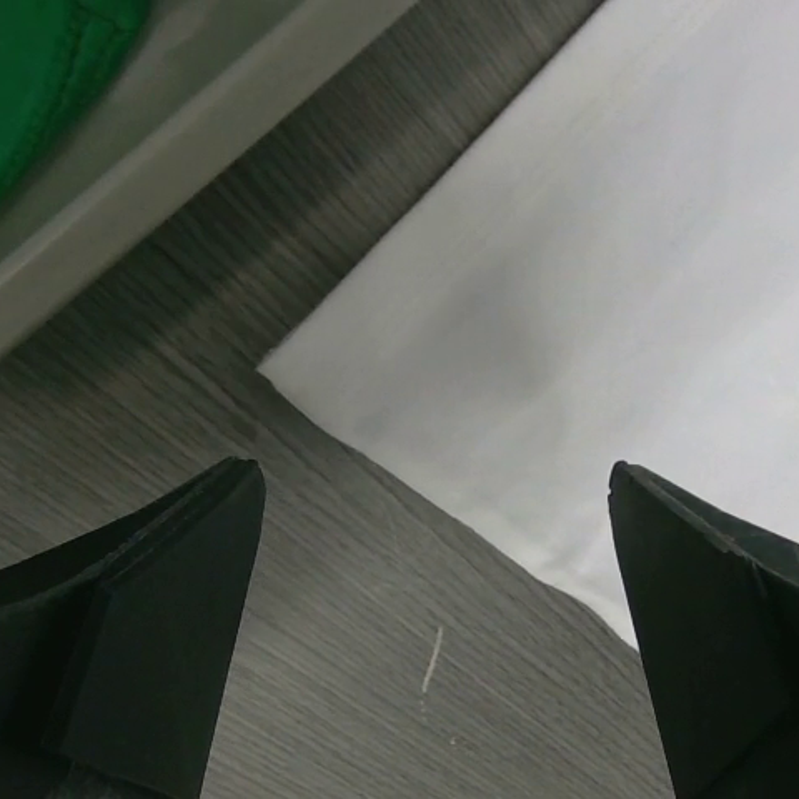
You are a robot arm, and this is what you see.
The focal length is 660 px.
Q1. The cloth located at (693, 267) sideways from the fingers: how far?
A1. right 7.1 cm

Q2. What's the approach distance from the fingertips to the cloth located at (693, 267)?
A2. 6.1 cm

